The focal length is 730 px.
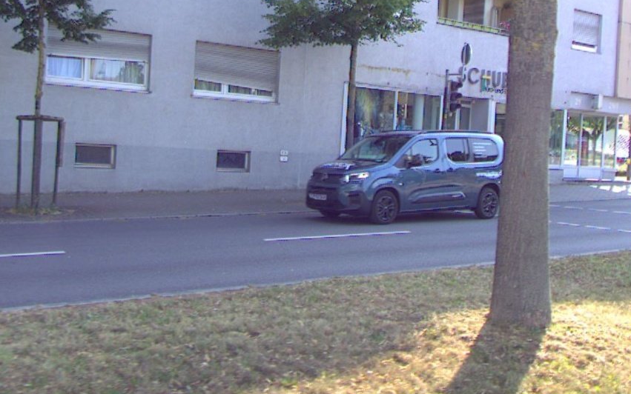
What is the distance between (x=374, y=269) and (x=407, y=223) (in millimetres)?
5900

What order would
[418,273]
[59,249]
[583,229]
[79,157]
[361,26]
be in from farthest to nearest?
1. [361,26]
2. [79,157]
3. [583,229]
4. [59,249]
5. [418,273]

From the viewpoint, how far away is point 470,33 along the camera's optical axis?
75.5 feet

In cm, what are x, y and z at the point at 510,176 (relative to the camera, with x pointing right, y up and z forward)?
(137, 15, 529)

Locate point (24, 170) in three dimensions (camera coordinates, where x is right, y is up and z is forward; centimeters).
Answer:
(-638, 55, 1562)

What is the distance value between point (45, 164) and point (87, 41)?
112 inches

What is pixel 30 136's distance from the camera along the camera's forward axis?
51.4 feet

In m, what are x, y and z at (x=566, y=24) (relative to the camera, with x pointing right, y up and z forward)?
(8.68, 5.82, 25.74)

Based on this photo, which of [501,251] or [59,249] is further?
[59,249]

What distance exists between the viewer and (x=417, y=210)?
14.7m

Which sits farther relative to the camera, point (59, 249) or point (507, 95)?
point (59, 249)

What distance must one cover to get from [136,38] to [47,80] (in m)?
2.35

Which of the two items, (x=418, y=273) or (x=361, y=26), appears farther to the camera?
(x=361, y=26)

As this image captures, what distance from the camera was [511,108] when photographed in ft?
17.3

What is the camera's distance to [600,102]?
27.5 meters

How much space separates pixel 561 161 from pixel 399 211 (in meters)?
14.8

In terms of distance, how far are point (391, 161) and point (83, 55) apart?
742 cm

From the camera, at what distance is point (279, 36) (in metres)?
16.2

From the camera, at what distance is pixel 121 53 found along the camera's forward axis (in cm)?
1675

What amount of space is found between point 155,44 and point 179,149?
8.35 ft

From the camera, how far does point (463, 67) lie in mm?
23058

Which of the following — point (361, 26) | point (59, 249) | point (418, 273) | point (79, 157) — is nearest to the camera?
point (418, 273)

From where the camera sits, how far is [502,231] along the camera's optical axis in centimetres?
538
